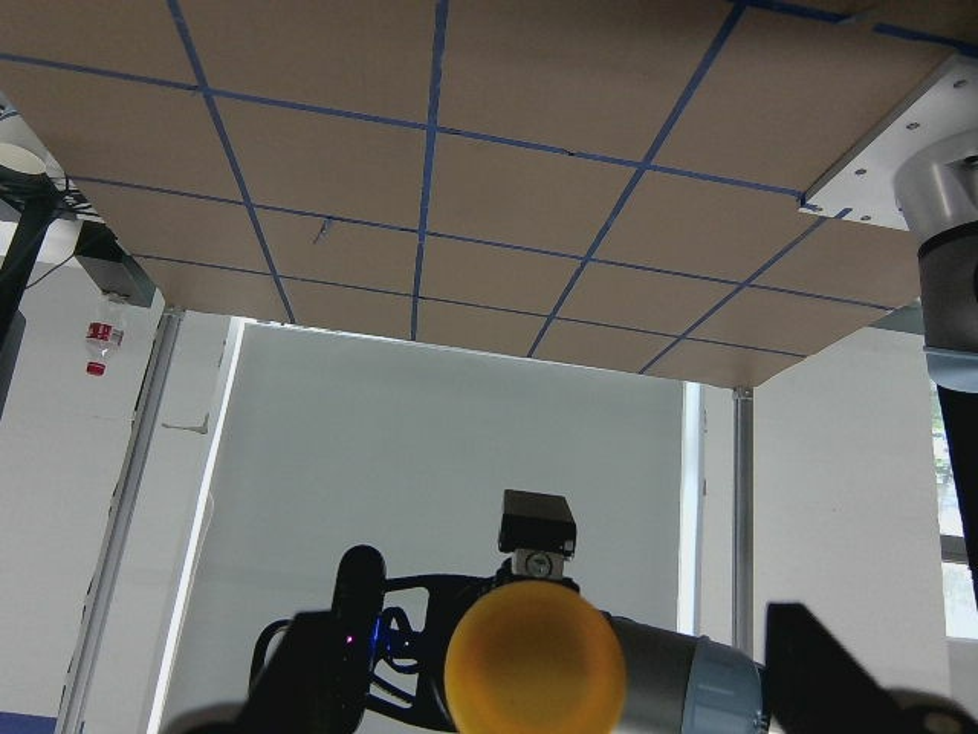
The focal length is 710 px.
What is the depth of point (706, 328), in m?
1.23
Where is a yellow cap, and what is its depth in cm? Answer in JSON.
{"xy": [535, 664], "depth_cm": 16.7}
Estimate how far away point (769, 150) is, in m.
0.75
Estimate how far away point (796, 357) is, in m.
1.32
